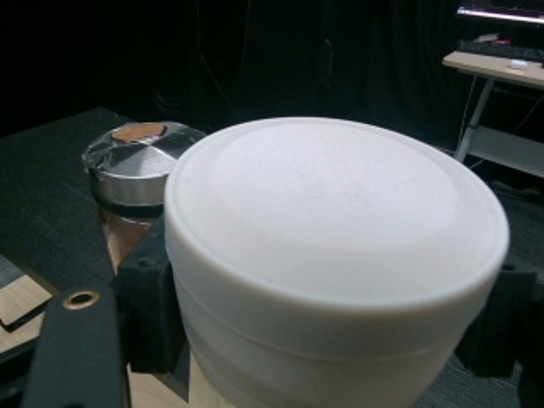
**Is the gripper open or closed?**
The gripper is open, with its jaws apart on either side of a white container.

**Which is nearest the camera out of point <393, 318> and point <328, 58>? Format: JSON**
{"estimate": "point <393, 318>"}

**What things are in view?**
A white round-topped container, a silver-topped cylindrical object, black gripper jaws, a dark table and a desk with a keyboard are in view.

**what depth is the point located at <133, 170> at
Answer in cm. Format: JSON**
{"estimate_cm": 15.2}

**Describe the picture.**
A black gripper is around a large white round container, with a silver-topped object behind it on a dark surface and a desk in the background.

**distance camera the white-lidded jar located at <335, 255>
Answer in cm. Format: JSON**
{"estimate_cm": 5.6}

**Identify the one closer to the camera: point <104, 318> or point <521, 233>. Format: JSON**
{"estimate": "point <104, 318>"}

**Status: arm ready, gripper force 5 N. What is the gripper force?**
The gripper force is 5 N.

